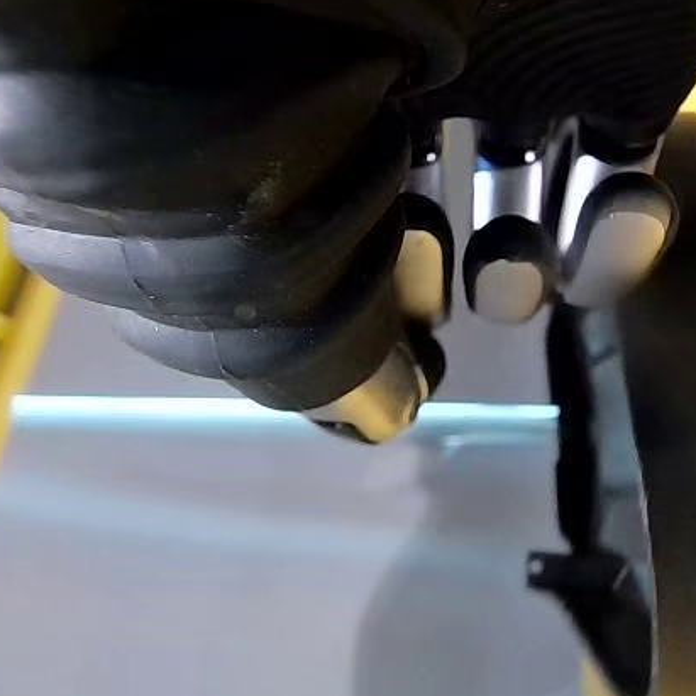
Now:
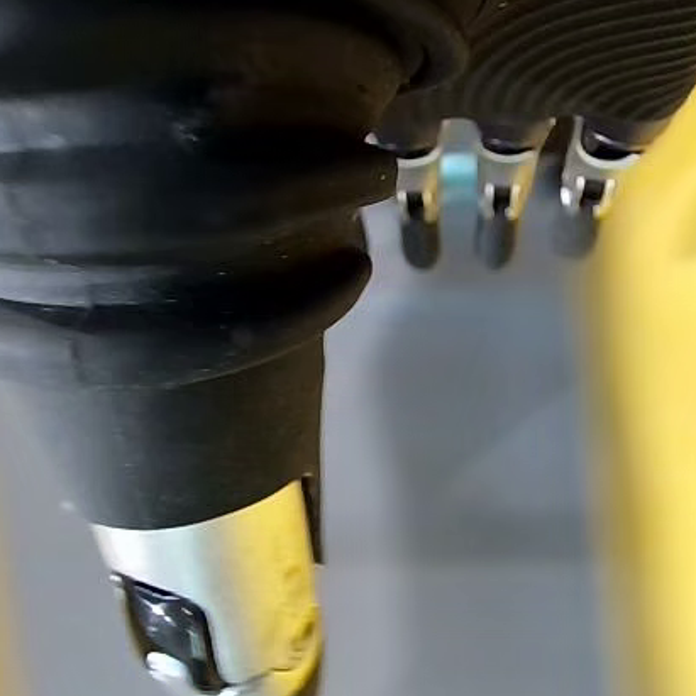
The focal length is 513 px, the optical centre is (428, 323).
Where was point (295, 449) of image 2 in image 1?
on the gripper
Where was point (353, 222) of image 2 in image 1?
on the gripper
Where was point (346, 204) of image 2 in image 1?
on the gripper
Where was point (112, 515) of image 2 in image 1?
on the gripper
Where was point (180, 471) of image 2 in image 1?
on the gripper
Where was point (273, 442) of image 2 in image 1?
on the gripper
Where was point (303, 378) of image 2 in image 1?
on the gripper
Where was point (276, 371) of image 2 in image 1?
on the gripper
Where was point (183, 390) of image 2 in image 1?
on the gripper
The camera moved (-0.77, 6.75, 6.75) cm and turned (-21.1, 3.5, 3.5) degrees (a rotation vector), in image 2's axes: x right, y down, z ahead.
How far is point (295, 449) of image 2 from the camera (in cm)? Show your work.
Same point in image 1: it moves with the camera, so can't triangulate
Estimated depth ≈ 7.7 cm
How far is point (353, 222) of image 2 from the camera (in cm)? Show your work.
Same point in image 1: it moves with the camera, so can't triangulate
Estimated depth ≈ 7.0 cm
